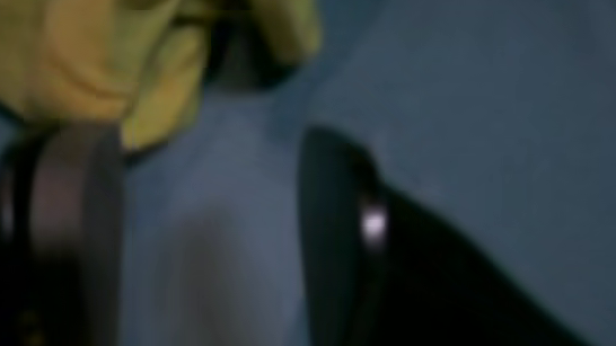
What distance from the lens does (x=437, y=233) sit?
0.077 meters

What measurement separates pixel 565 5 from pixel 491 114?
0.026 metres

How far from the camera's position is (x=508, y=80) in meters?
0.145

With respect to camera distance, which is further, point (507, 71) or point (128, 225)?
point (128, 225)

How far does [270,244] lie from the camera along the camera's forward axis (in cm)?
16.2

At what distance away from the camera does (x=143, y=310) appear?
176 mm

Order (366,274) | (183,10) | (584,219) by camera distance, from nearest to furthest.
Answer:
(366,274)
(584,219)
(183,10)

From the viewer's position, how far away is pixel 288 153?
0.535 feet

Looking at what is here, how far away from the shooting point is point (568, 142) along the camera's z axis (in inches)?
5.48

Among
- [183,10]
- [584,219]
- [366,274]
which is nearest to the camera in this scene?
[366,274]

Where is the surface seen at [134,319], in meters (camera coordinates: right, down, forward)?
(-0.051, 0.044, 0.177)

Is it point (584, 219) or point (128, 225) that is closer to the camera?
point (584, 219)

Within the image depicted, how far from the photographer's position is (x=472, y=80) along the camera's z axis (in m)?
0.148

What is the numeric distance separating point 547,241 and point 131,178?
0.112m

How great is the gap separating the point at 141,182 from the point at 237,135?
35 mm

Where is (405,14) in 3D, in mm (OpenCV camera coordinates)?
(22, -38, 156)

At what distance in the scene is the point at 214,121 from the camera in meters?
0.173

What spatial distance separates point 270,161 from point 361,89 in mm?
30

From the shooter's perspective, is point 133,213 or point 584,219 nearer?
point 584,219

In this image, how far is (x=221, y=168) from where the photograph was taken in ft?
0.558

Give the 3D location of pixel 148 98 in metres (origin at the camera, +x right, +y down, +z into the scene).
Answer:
(-0.045, -0.021, 0.168)

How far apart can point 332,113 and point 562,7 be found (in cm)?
5.4
